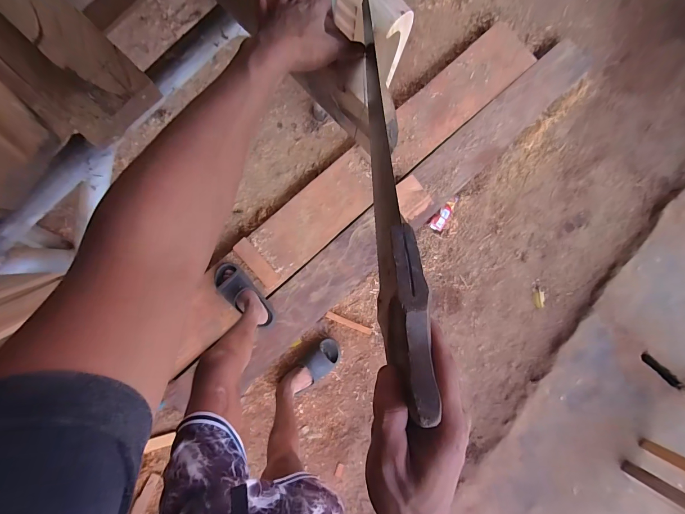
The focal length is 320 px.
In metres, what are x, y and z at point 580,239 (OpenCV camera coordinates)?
(0.989, -0.071, 1.324)

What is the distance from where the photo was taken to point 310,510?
568 millimetres

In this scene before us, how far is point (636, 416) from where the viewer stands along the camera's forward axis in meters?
1.255

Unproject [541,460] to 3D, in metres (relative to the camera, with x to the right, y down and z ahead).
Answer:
(0.740, 0.759, 1.186)

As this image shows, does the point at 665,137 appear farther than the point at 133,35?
Yes

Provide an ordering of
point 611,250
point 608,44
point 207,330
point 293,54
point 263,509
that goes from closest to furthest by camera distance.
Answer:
point 293,54
point 263,509
point 207,330
point 611,250
point 608,44

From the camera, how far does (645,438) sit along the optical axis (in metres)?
1.259

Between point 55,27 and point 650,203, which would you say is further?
point 650,203

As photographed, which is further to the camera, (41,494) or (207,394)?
(207,394)

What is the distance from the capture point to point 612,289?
127.0 centimetres

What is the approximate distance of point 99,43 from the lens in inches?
17.61

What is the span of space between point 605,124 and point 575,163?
23.3cm

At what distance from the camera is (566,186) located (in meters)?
1.372

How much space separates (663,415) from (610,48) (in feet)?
5.218

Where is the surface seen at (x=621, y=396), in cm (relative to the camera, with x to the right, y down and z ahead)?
(108.8, 54.4, 124.0)

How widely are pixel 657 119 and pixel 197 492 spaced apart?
2.089 metres

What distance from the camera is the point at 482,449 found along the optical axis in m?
1.206

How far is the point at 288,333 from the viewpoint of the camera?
120.0 centimetres

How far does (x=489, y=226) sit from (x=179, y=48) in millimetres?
1221

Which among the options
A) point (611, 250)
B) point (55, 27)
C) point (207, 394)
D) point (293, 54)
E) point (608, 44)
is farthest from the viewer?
point (608, 44)

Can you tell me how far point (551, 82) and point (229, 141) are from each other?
1.594 m

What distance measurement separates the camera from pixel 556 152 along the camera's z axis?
1391mm

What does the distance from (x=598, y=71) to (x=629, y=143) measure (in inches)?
15.57
